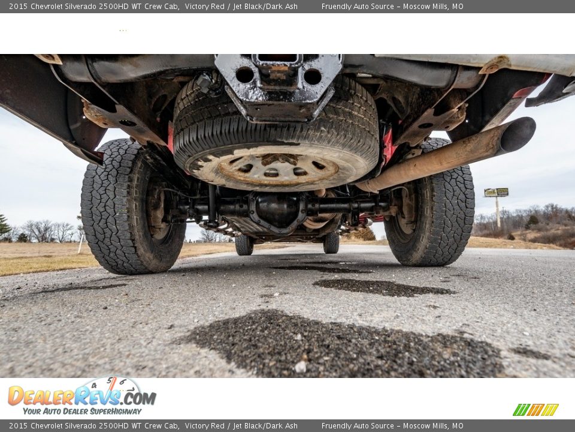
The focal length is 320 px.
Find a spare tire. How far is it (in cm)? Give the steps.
Pixel: (276, 144)
Edges: (173, 142), (377, 142)
Span in pixels = 377 − 173 = 204 px
Actual span ≈ 74.2 cm
Distance = focal length × actual span / span in pixels = 320 × 74.2 / 204 = 116.4 cm
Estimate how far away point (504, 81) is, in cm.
114.1
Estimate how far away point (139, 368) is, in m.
0.635
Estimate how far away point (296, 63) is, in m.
0.882
